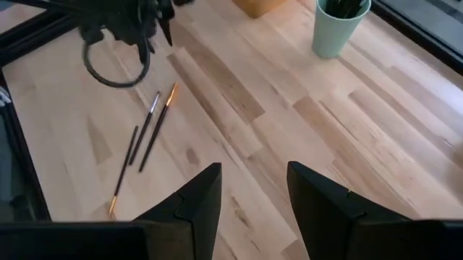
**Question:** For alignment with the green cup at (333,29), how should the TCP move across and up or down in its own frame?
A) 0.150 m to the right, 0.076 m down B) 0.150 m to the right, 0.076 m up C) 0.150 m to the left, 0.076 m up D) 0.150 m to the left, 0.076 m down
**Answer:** B

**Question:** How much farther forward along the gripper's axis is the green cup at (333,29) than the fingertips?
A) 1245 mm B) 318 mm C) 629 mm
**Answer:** B

